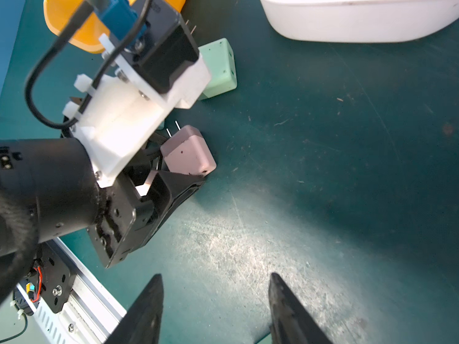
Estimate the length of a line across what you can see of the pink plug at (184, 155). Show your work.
Actual size ~ 4.3 cm
Edges: (167, 166), (206, 144)
Size in the image = sqrt((206 - 167)**2 + (166 - 144)**2) = 45 px
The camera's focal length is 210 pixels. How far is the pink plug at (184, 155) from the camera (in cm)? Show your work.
Distance = focal length * actual size / size in the image = 210 * 4.3 / 45 = 20.1 cm
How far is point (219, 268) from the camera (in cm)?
20.5
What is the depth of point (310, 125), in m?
0.181
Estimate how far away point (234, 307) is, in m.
0.197
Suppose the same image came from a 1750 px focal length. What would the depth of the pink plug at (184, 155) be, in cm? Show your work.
Distance = focal length * actual size / size in the image = 1750 * 4.3 / 45 = 167.2 cm
